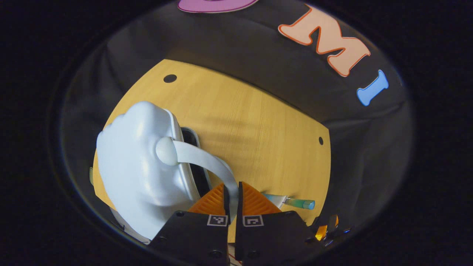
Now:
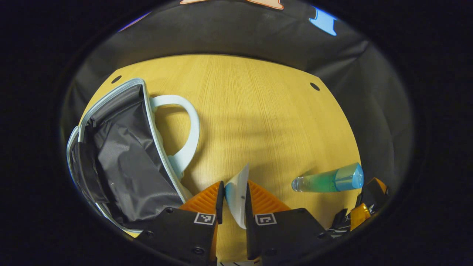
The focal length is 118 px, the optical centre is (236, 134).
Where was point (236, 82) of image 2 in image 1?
[276, 134]
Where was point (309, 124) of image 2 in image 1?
[303, 170]
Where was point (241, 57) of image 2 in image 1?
[284, 102]
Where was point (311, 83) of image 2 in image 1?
[320, 137]
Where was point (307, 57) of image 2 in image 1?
[329, 115]
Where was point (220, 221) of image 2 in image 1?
on the gripper
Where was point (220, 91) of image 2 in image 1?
[266, 141]
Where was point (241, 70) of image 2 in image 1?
[281, 121]
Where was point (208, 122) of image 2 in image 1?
[256, 164]
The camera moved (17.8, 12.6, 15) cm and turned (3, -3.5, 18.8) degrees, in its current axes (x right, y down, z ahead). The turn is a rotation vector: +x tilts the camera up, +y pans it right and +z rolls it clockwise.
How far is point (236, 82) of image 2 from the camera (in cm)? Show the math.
Same point in image 1: (276, 134)
Lens distortion: too large to triangulate
Depth by eye ~ 29.0 cm
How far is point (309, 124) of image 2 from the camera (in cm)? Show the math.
Same point in image 1: (303, 170)
Lens distortion: too large to triangulate
Depth by eye ~ 27.0 cm
